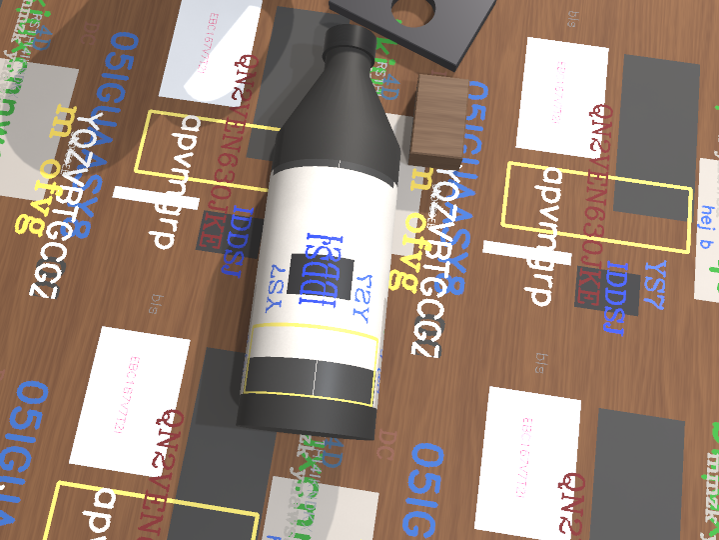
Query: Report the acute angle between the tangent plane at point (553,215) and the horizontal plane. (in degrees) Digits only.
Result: 0
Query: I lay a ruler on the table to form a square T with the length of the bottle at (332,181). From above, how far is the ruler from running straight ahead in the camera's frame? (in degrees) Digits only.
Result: 84
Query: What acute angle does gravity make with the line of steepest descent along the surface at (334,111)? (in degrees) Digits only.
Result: 64
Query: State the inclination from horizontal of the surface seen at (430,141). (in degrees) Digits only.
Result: 0
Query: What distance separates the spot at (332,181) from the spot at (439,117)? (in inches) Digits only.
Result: 4
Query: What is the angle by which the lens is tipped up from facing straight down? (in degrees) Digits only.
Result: 15
